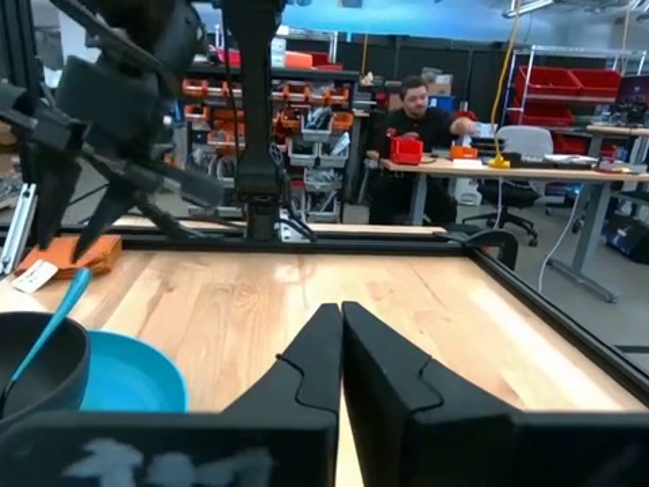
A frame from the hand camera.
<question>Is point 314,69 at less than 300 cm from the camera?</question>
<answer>yes</answer>
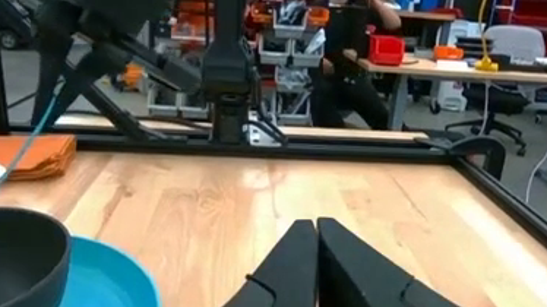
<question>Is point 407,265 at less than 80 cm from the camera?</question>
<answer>yes</answer>
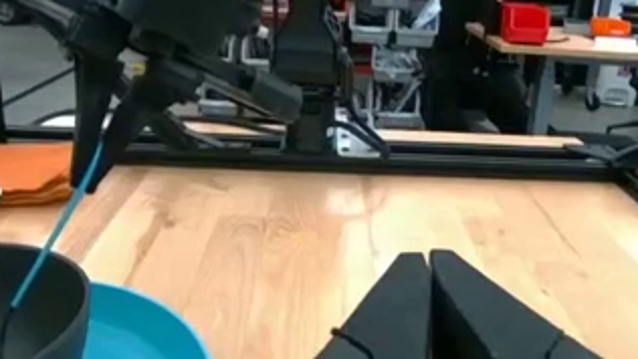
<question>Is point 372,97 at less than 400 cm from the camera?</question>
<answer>yes</answer>
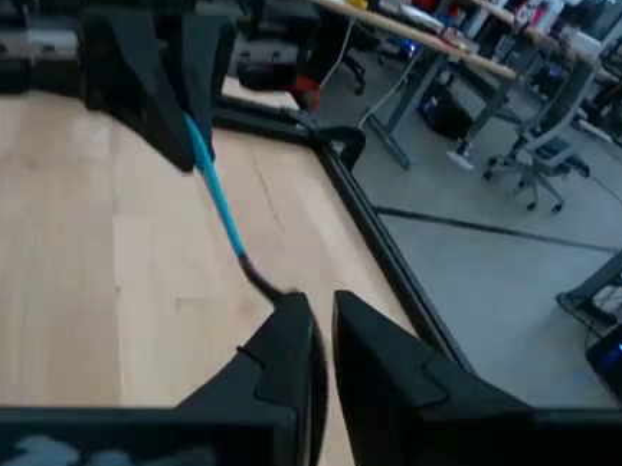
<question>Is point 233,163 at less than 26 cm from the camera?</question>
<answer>no</answer>
